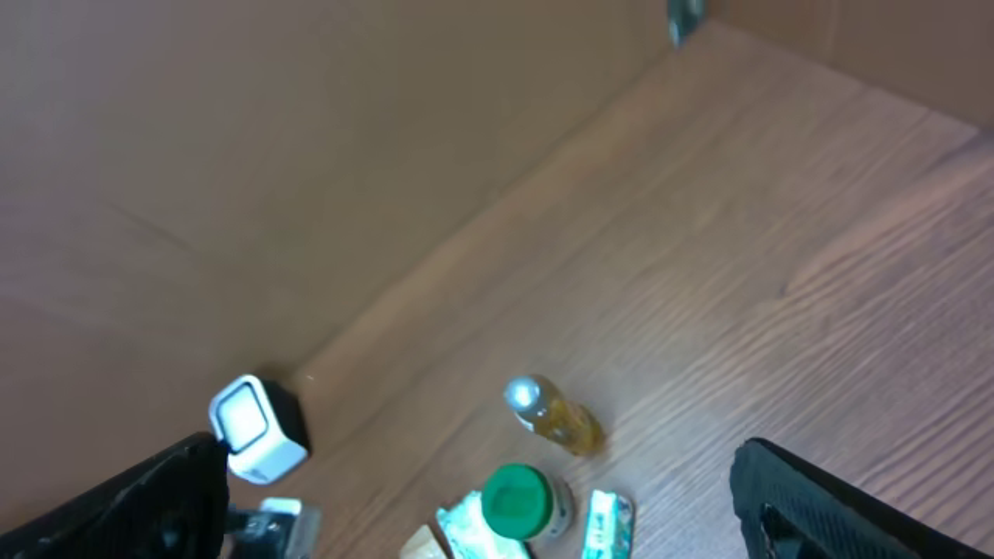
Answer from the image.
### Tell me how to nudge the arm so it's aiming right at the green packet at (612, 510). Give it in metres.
For the TCP to aim directly at the green packet at (612, 510), the required in-plane correction is 0.108 m right and 0.311 m down.

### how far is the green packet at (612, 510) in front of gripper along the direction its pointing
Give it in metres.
Measured along the approach axis, the fingertips are short of the green packet at (612, 510) by 0.256 m.

